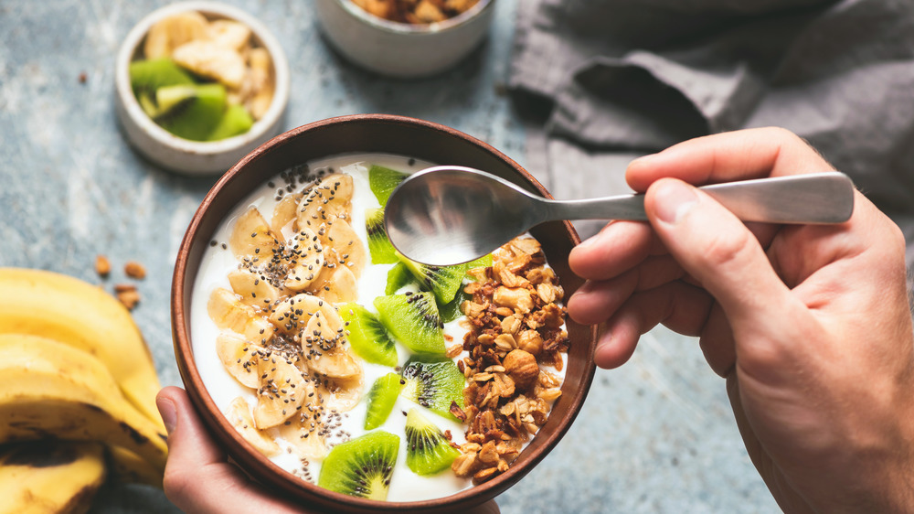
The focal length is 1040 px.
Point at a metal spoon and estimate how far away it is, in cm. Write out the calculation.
Location: (508, 209)
Opposite edges: (384, 217), (852, 195)
Apparent size = sqrt((852 - 384)^2 + (217 - 195)^2) = 469 px
True size ≈ 17.0 cm
Distance = focal length * true size / apparent size = 1040 * 17.0 / 469 = 37.7 cm
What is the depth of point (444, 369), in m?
0.393
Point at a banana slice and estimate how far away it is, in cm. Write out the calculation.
Location: (280, 390)
Opposite edges: (271, 426), (286, 358)
Apparent size = sqrt((286 - 271)^2 + (426 - 358)^2) = 70 px
True size ≈ 2.5 cm
Distance = focal length * true size / apparent size = 1040 * 2.5 / 70 = 37.1 cm
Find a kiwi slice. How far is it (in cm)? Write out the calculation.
Location: (361, 465)
Opposite edges: (320, 486), (398, 446)
Apparent size = sqrt((398 - 320)^2 + (486 - 446)^2) = 88 px
True size ≈ 3.2 cm
Distance = focal length * true size / apparent size = 1040 * 3.2 / 88 = 37.8 cm
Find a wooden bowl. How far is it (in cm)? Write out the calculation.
Location: (387, 144)
Opposite edges: (245, 158), (537, 462)
Apparent size = sqrt((537 - 245)^2 + (462 - 158)^2) = 422 px
True size ≈ 15.9 cm
Distance = focal length * true size / apparent size = 1040 * 15.9 / 422 = 39.2 cm
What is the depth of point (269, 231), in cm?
40.3
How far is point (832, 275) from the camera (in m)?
0.366
